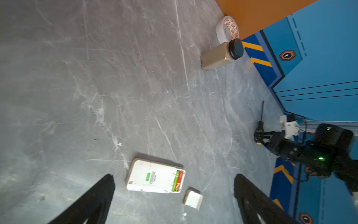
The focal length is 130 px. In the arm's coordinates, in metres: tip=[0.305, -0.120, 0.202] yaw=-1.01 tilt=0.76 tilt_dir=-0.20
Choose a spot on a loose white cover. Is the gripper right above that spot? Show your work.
Loose white cover: pixel (193, 199)
Spot straight below the gripper: (121, 141)
Error right in the image ≈ 0.185 m
Error up in the image ≈ -0.164 m
Image right, in the arm's axes = (cos(yaw), sin(yaw)) = (cos(-1.01), sin(-1.01)) = (0.532, -0.847)
Image up, in the arm's axes = (-sin(yaw), cos(yaw)) = (0.847, 0.532)
Move = error right * image right + error up * image up = 0.185 * (0.532, -0.847) + (-0.164) * (0.847, 0.532) = (-0.040, -0.244) m
Goal = tip + move = (0.305, -0.120) + (-0.040, -0.244) = (0.265, -0.364) m
Distance to move = sqrt((-0.040)^2 + (-0.244)^2) = 0.247 m
Lined up (within 0.02 m)? 0.247 >= 0.02, so no
